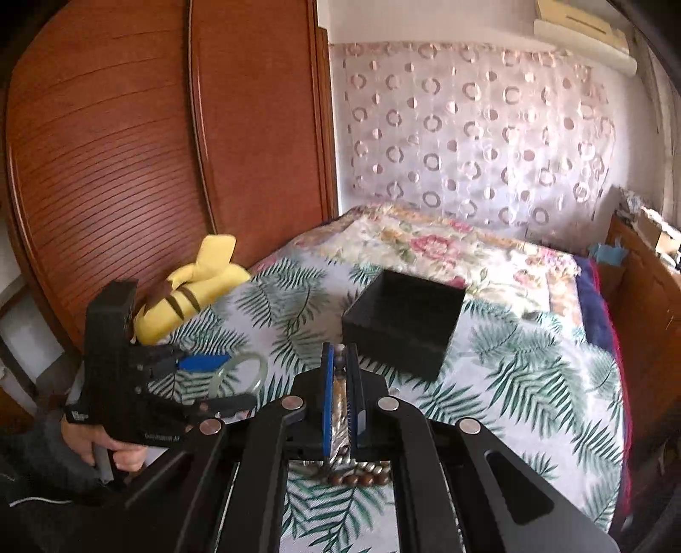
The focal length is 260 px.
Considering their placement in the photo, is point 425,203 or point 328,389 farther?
point 425,203

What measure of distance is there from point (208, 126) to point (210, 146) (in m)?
0.082

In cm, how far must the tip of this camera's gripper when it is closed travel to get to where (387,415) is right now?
5.6

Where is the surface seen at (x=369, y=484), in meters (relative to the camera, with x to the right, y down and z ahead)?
(0.028, 0.178, 0.186)

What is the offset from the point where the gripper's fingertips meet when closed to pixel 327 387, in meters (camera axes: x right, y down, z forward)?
(-0.005, -0.001, -0.041)

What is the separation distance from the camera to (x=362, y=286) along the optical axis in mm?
456

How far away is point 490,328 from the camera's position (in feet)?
1.120

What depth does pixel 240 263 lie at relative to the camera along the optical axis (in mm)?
1079

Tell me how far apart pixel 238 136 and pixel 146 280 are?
645mm

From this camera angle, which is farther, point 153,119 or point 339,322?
point 153,119

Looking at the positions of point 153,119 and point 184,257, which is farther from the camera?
point 184,257

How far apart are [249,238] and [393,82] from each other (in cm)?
173.9

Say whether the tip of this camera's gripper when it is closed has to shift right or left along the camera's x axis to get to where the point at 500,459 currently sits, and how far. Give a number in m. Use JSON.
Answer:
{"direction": "right", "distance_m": 0.045}

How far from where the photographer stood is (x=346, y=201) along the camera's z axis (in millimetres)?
2464

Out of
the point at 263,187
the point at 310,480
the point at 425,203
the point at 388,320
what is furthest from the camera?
the point at 425,203

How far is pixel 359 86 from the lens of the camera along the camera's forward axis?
176.1 cm

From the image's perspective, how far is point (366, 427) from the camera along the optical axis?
7.4cm

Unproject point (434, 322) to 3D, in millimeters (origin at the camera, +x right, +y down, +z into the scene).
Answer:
(137, 51, 357)

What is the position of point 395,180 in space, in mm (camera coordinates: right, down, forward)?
(489, -925, 2099)

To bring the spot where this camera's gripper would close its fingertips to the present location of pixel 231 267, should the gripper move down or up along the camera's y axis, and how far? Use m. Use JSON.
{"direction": "up", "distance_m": 0.096}

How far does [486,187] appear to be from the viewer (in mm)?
1705

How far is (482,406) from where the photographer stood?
24.3cm

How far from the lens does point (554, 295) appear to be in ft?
2.612

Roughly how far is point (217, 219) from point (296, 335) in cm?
76.0

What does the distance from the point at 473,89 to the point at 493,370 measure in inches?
80.40

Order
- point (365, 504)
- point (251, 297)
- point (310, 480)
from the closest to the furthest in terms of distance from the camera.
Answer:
point (365, 504), point (310, 480), point (251, 297)

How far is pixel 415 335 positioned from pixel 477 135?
1927mm
